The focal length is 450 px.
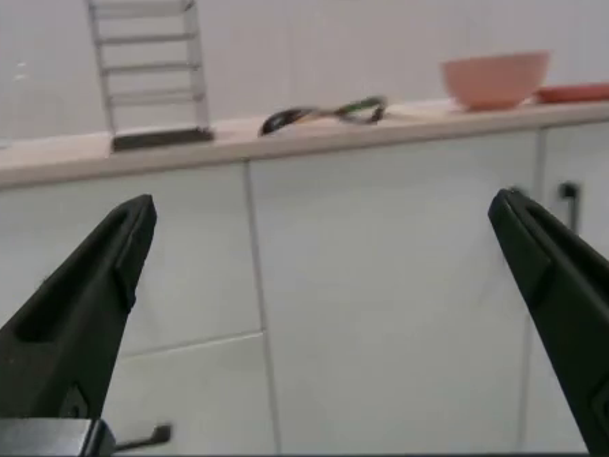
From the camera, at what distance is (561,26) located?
1252mm

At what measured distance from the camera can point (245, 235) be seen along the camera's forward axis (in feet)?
1.772

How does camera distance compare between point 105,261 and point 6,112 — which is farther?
point 6,112

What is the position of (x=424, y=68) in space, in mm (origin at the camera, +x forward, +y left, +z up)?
(1171, -314, 417)

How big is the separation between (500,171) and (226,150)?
368 mm

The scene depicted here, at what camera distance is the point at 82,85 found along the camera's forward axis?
0.980 metres

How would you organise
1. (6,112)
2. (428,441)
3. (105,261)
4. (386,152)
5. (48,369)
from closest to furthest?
(48,369) → (105,261) → (386,152) → (428,441) → (6,112)

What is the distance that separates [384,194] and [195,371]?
0.333 meters

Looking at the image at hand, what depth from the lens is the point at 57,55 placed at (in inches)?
37.52

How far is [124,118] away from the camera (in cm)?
101.4

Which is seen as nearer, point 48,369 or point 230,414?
point 48,369

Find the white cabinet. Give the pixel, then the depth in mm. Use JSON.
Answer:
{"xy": [391, 257], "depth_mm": 595}

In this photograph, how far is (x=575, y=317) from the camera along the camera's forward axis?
9.8 centimetres

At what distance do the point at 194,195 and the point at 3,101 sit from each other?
720 millimetres

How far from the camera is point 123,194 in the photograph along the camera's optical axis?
49.8 centimetres

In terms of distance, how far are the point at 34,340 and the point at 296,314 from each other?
505 millimetres

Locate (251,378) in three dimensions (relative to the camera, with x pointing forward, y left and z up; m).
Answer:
(0.584, 0.070, -0.199)

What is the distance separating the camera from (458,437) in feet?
2.285
